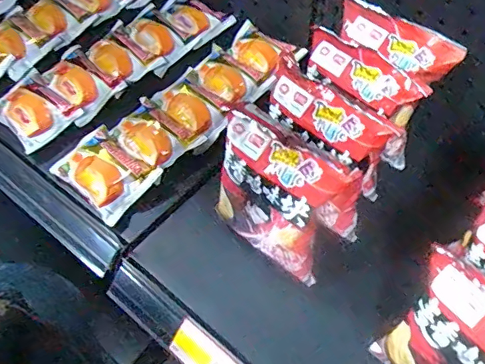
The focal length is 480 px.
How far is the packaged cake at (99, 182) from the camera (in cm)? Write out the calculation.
Edge pixels: (77, 143), (138, 199)
Actual size ≈ 9.0 cm
Size in the image = √((138 - 77)² + (199 - 143)²) = 83 px
Depth = focal length · actual size / size in the image = 480 · 9.0 / 83 = 52.0 cm
